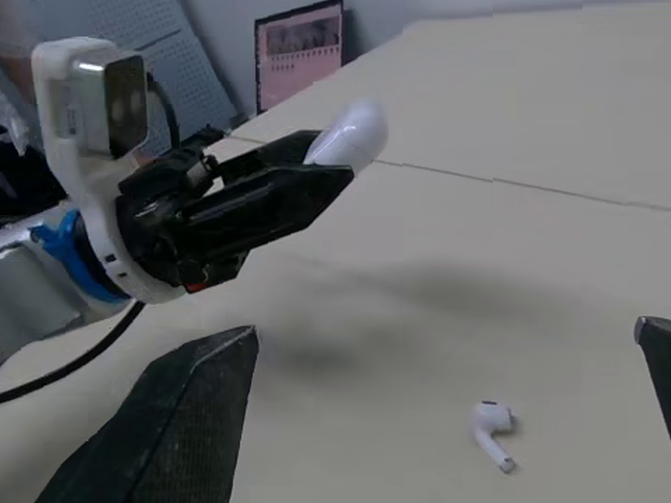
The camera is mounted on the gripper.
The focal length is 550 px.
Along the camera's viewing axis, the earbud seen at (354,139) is 23.9 centimetres out.
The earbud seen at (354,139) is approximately 2.4 centimetres in width.
